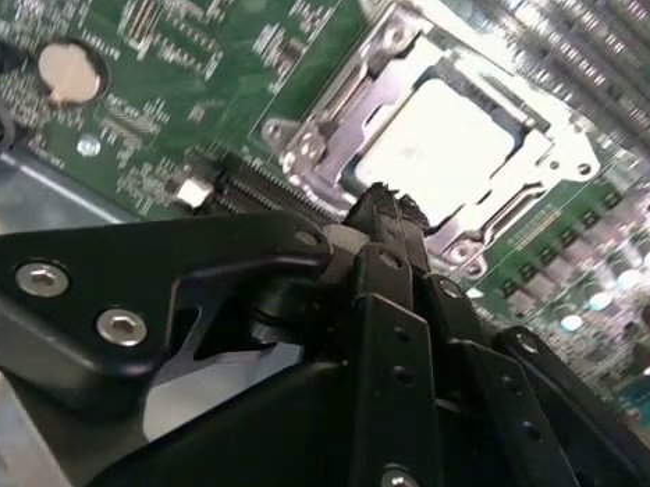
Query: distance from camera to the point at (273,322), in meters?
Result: From the lens, the point at (273,322) is about 0.108 meters away.
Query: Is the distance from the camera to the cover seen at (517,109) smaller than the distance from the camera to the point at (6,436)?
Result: nope
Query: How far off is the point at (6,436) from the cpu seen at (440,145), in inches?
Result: Going straight from the cpu seen at (440,145) to the point at (6,436) covers 5.9 inches.
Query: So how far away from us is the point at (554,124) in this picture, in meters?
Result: The estimated depth of the point at (554,124) from the camera is 0.182 meters.
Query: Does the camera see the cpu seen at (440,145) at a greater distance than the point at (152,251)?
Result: yep
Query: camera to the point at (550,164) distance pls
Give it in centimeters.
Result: The camera is separated from the point at (550,164) by 18.7 centimeters.
